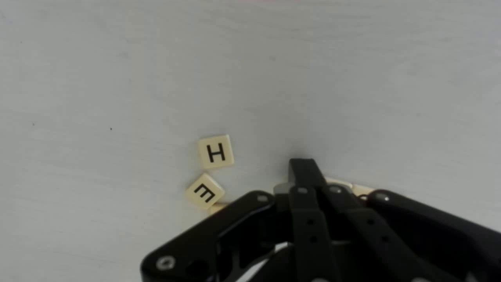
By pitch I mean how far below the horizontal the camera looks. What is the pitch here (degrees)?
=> 71
